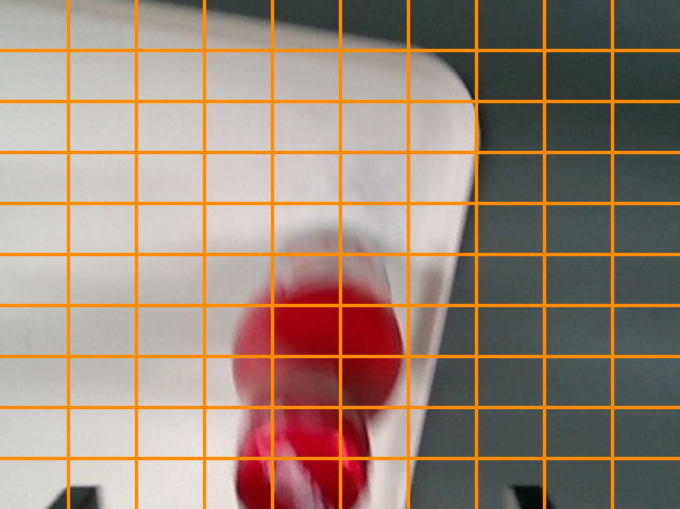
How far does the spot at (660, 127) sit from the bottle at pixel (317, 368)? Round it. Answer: about 20 centimetres
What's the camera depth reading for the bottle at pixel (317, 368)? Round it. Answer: about 23 centimetres
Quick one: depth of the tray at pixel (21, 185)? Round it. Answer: about 31 centimetres
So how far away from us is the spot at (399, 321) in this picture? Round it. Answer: about 33 centimetres
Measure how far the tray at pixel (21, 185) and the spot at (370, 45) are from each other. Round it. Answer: about 17 centimetres
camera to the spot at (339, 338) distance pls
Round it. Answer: about 24 centimetres
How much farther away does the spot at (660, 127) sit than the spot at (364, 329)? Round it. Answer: about 7 centimetres
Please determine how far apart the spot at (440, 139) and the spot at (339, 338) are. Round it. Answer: about 12 centimetres
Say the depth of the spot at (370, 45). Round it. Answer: about 30 centimetres
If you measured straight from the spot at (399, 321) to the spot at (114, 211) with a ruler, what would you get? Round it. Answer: about 14 centimetres
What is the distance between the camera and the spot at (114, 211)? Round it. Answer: about 32 centimetres
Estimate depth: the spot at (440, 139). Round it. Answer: about 31 centimetres
